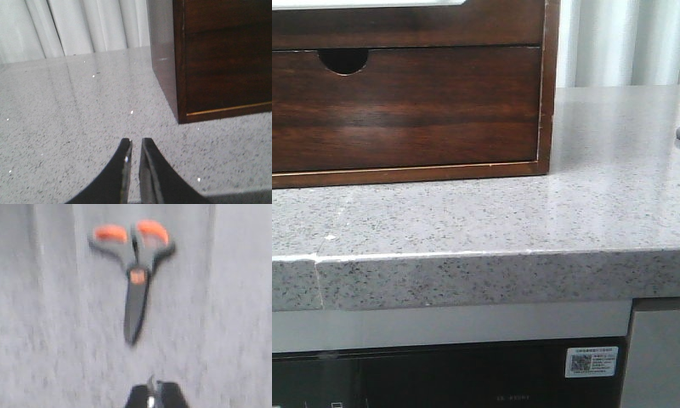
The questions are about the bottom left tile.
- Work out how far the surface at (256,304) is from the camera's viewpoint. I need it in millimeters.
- 299 mm.
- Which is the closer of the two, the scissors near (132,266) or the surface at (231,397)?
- The surface at (231,397).
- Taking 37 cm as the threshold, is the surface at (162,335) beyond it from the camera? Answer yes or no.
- No.
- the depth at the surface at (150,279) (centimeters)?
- 33.0 cm.
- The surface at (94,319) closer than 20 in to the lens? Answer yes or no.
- Yes.
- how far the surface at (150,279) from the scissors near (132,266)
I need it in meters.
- 0.019 m.
